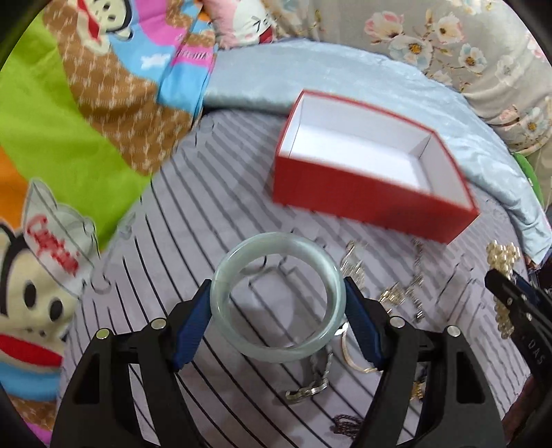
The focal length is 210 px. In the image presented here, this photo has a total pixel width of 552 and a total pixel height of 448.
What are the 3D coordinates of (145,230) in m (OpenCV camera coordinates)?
(-0.133, 0.007, 0.187)

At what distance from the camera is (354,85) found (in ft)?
1.284

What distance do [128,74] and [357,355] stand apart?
49.3 cm

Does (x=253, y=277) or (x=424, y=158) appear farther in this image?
(x=424, y=158)

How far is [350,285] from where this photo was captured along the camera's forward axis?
0.104m

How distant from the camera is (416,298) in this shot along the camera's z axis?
16.6cm

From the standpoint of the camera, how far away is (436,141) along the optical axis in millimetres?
243

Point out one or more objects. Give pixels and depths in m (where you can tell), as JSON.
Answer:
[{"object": "striped cloth", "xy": [193, 241], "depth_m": 0.187}, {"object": "pale jade bangle", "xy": [278, 298]}]

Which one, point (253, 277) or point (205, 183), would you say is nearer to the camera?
point (253, 277)

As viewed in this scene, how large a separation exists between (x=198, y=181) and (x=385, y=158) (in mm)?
271

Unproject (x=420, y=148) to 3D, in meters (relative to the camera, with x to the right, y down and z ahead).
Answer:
(0.245, -0.129, 0.285)

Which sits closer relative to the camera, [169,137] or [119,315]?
[119,315]

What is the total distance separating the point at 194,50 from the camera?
1.205ft

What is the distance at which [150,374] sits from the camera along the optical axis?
0.142ft

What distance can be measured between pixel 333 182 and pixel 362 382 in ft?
0.573

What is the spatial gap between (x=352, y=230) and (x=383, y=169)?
129 millimetres

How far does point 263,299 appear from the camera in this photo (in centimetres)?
16.4

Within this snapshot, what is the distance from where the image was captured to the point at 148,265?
0.550 ft
